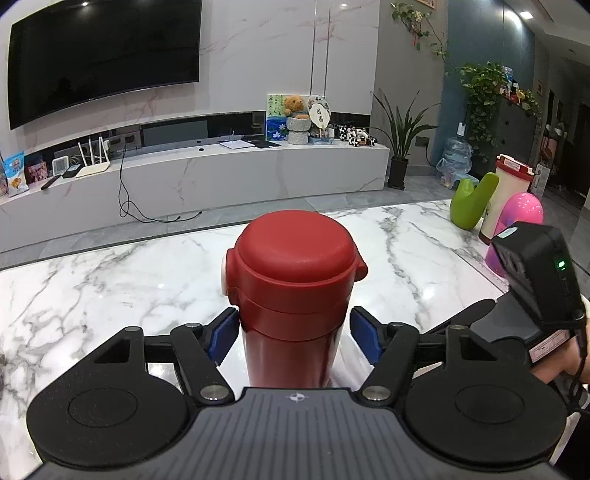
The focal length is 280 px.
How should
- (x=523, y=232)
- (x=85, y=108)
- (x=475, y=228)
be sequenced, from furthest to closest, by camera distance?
1. (x=85, y=108)
2. (x=475, y=228)
3. (x=523, y=232)

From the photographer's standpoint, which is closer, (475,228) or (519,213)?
(519,213)

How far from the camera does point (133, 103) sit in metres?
1.182

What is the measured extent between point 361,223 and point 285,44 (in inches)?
55.90

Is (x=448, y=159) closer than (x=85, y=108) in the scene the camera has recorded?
No

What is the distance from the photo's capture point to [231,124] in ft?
4.994

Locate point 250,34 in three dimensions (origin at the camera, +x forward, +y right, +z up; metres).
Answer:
(1.219, -0.262, 1.216)

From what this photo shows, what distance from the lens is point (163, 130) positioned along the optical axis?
1.362 meters

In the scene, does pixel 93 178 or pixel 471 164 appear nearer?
pixel 93 178

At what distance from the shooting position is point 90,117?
43.31 inches

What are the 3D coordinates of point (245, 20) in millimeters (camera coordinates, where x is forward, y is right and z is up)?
(1154, -290, 1289)

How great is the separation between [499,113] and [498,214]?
96.74 inches

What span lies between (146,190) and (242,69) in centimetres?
86.6

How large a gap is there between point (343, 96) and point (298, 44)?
47.7 cm

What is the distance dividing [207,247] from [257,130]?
137.9cm

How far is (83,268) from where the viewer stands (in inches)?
14.08

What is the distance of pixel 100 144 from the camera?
1170 millimetres

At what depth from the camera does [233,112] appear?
4.783 feet

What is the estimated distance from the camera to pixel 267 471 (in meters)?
0.036

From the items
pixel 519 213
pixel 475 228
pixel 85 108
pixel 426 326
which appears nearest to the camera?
pixel 426 326

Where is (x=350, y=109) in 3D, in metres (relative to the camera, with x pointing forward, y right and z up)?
(1.714, 0.374, 0.945)

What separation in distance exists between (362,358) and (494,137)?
9.167ft

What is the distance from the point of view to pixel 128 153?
4.258ft
